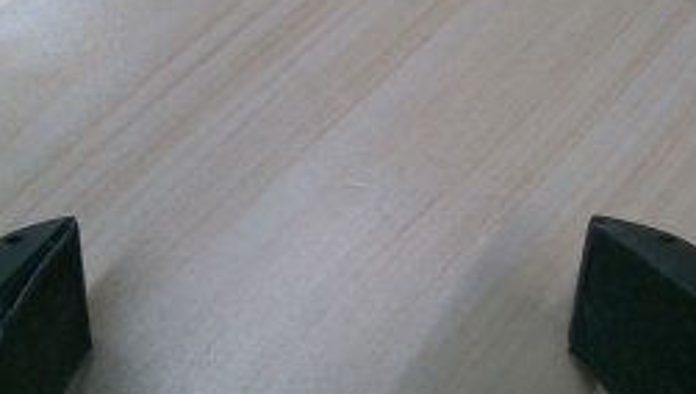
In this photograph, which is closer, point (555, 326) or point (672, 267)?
point (672, 267)

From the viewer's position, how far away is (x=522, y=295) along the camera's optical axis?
0.114 meters

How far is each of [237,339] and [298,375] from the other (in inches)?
0.48

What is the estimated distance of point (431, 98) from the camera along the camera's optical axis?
134mm

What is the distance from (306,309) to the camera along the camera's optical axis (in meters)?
0.107

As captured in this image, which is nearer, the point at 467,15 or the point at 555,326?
the point at 555,326

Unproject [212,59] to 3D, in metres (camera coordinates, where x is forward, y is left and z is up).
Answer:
(0.132, 0.031, 0.031)

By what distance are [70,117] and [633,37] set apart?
0.422 ft

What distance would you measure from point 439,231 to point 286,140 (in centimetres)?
3.6

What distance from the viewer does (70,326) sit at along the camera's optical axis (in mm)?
81

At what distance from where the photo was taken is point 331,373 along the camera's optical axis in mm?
103

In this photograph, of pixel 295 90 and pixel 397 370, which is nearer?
pixel 397 370

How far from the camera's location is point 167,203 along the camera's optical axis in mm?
114

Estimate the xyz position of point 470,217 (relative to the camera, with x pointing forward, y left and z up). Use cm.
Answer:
(12.1, -2.3, -0.4)

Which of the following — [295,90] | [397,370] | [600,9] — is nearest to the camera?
[397,370]

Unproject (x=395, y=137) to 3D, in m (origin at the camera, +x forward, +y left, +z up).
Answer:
(0.128, -0.009, 0.012)

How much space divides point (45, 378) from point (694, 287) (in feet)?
0.262

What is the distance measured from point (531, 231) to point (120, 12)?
0.336 feet

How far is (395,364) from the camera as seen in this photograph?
0.344 ft

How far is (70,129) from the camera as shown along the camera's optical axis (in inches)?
4.71

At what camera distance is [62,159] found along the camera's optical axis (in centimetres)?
11.6

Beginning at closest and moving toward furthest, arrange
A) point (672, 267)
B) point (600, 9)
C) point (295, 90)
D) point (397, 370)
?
point (672, 267)
point (397, 370)
point (295, 90)
point (600, 9)

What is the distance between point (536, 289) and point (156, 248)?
71 mm
